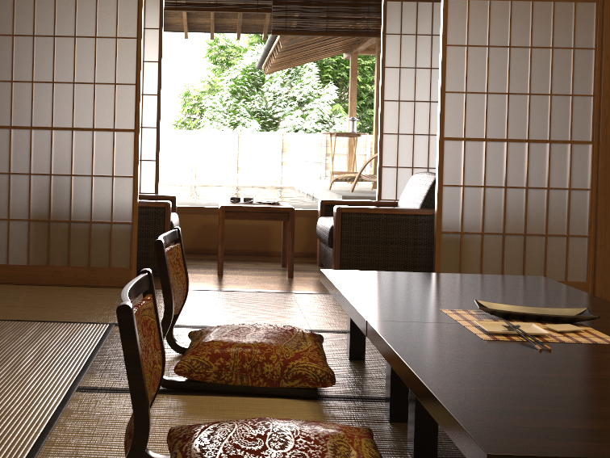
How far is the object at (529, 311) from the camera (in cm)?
230.7
